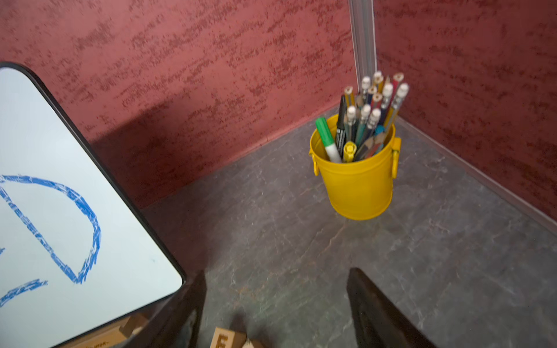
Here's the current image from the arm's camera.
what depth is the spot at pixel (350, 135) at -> 0.197 metres
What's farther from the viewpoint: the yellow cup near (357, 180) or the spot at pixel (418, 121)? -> The spot at pixel (418, 121)
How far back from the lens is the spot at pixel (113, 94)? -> 0.387 metres
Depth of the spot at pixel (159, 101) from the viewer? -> 0.410 metres
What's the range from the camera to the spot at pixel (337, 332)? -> 0.217 metres
